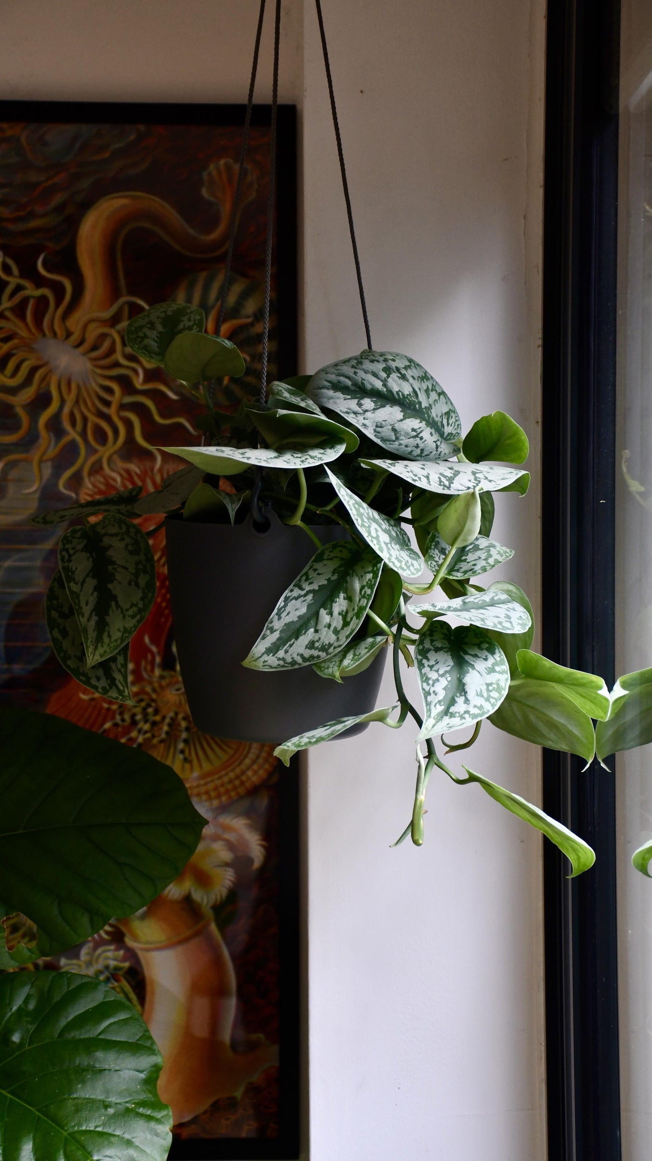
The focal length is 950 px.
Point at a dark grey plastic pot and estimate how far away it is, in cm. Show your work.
Position in the image: (235, 620)
Edges: (199, 523), (294, 734)
Size in pixels = sqrt((294 - 199)^2 + (734 - 523)^2) = 231 px
Actual size ≈ 16.5 cm
Distance = focal length * actual size / size in pixels = 950 * 16.5 / 231 = 67.9 cm
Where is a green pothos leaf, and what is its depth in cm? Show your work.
Position in the image: (454, 475)
Edges: (361, 462), (528, 482)
Size in pixels = sqrt((528 - 361)^2 + (482 - 462)^2) = 168 px
Actual size ≈ 10.6 cm
Distance = focal length * actual size / size in pixels = 950 * 10.6 / 168 = 59.9 cm
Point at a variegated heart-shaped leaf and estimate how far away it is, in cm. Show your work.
Position in the image: (259, 458)
Edges: (161, 451), (345, 448)
Size in pixels = sqrt((345 - 161)^2 + (451 - 448)^2) = 184 px
Actual size ≈ 11.2 cm
Distance = focal length * actual size / size in pixels = 950 * 11.2 / 184 = 57.8 cm
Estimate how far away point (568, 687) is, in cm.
67.9
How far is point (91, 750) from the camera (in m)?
0.893
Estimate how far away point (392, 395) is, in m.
0.632
